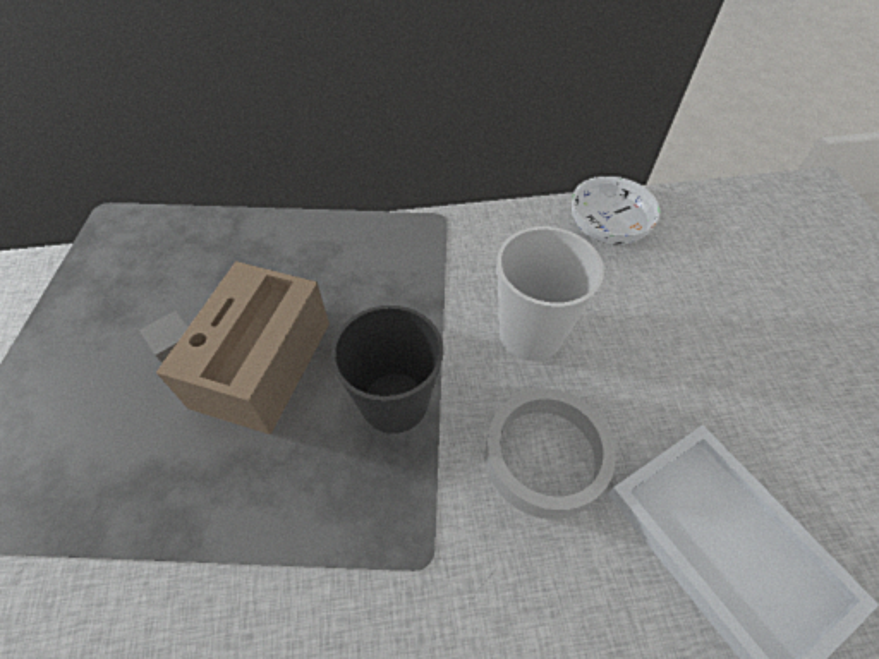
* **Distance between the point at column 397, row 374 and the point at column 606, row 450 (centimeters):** 17.5 centimeters
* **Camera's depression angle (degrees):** 55 degrees
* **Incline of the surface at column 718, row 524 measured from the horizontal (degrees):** 0 degrees
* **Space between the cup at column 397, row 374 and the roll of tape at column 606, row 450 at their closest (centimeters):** 4.9 centimeters
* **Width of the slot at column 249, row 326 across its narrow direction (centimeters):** 2.4 centimeters
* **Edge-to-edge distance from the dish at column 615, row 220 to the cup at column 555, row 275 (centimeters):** 10.1 centimeters
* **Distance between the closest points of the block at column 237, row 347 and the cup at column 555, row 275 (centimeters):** 14.6 centimeters
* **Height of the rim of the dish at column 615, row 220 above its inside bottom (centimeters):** 1.7 centimeters
